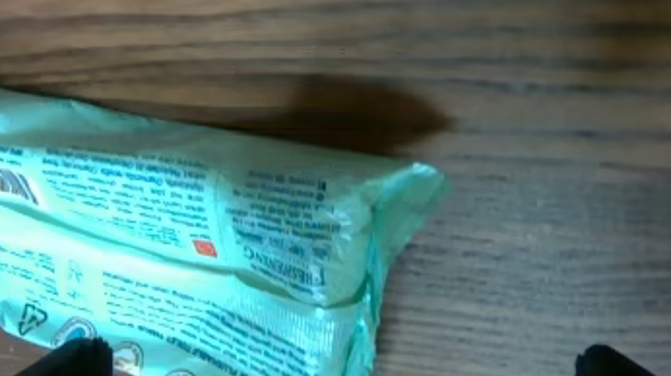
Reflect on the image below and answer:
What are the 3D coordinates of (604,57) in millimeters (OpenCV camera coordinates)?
(51, -25, 117)

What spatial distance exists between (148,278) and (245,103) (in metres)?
0.048

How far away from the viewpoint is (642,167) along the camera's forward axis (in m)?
0.126

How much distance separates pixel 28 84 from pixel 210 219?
0.225ft

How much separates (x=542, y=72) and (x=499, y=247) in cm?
4.4

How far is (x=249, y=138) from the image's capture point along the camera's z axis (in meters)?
0.140

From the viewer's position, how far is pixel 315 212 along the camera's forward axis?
0.126 m

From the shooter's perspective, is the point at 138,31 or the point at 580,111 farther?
the point at 138,31

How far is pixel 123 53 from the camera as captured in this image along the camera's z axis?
0.488ft

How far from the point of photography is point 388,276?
16.0cm

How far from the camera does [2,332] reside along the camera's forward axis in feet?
0.732

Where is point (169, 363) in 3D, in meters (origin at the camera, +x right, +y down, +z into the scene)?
(-0.041, 0.043, 0.159)

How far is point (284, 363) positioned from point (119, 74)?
0.259ft

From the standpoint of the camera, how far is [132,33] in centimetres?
14.5

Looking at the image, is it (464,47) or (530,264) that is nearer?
(464,47)

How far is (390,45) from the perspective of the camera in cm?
12.8

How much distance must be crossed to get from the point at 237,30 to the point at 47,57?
0.176ft

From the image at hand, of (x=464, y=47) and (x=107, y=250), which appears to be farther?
(x=107, y=250)

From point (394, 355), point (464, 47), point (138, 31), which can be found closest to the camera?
point (464, 47)

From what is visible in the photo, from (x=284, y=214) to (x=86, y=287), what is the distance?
0.221 feet

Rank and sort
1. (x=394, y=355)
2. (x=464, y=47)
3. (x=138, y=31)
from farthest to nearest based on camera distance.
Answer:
1. (x=394, y=355)
2. (x=138, y=31)
3. (x=464, y=47)

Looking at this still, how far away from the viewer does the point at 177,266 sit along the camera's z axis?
14.9 centimetres

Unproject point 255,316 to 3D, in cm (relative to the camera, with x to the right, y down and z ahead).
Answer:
(-1.8, 2.9, 14.4)
